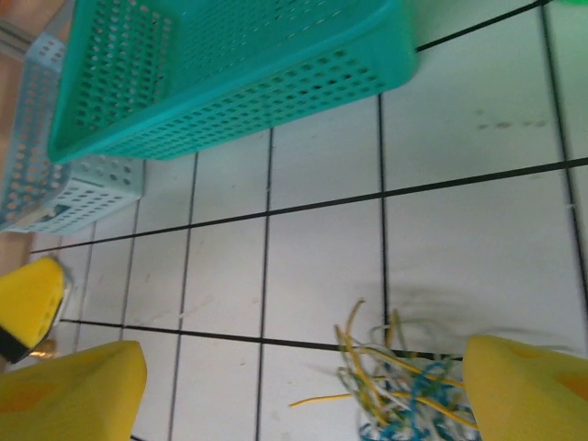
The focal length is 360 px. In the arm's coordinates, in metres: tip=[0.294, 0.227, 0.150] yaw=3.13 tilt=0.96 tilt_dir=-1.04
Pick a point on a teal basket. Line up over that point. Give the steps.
Teal basket: at (168, 78)
Spot straight below the gripper: (450, 347)
Error right in the image ≈ -0.261 m
Error up in the image ≈ 0.295 m
Image right, in the arm's axes = (cos(yaw), sin(yaw)) = (cos(3.13), sin(3.13)) = (-1.000, 0.012)
Image up, in the arm's axes = (-sin(yaw), cos(yaw)) = (-0.012, -1.000)
Move = error right * image right + error up * image up = -0.261 * (-1.000, 0.012) + 0.295 * (-0.012, -1.000) = (0.257, -0.298) m
Target = tip + move = (0.294, 0.227) + (0.257, -0.298) = (0.551, -0.071) m
Length of the move = sqrt(0.257^2 + (-0.298)^2) = 0.394 m
Lined up before the move (within 0.02 m)? 0.394 >= 0.02, so no
